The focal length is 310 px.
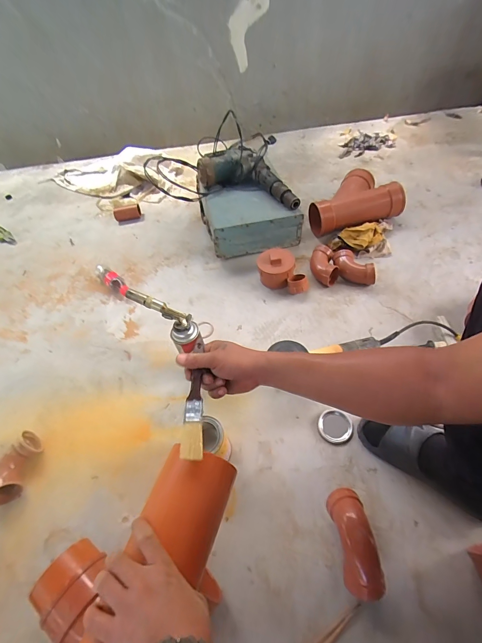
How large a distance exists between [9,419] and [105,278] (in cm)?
47.8

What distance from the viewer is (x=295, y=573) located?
1.739ft

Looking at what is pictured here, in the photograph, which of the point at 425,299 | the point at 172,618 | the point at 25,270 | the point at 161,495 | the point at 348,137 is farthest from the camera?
the point at 348,137

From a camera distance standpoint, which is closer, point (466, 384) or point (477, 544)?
point (466, 384)

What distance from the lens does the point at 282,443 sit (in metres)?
0.667

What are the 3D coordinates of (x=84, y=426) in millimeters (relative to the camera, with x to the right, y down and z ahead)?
(-374, 252, 736)

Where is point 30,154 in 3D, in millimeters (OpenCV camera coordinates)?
(-1280, -1013, 1874)

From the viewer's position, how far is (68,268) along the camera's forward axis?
112.3 centimetres

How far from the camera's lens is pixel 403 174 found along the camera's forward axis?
1.107 metres

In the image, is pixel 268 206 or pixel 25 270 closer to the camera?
pixel 268 206

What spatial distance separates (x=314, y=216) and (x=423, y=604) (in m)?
0.949

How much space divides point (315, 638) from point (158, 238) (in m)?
1.136

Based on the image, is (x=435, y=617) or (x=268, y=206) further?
(x=268, y=206)

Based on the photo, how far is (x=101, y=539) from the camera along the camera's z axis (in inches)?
23.46

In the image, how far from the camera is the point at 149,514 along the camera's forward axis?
1.253 ft

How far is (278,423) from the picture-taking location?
0.693 m

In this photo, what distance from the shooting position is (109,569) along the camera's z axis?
13.09 inches

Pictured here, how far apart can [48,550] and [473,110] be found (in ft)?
6.232

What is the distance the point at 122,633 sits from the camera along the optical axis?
0.294 metres

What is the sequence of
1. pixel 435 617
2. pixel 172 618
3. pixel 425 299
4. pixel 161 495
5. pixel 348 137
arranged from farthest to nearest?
pixel 348 137 → pixel 425 299 → pixel 435 617 → pixel 161 495 → pixel 172 618

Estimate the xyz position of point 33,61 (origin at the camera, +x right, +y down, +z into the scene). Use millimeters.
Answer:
(-1015, -1270, 1507)

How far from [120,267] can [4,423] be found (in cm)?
58.4

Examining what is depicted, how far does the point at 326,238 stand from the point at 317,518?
31.49 inches
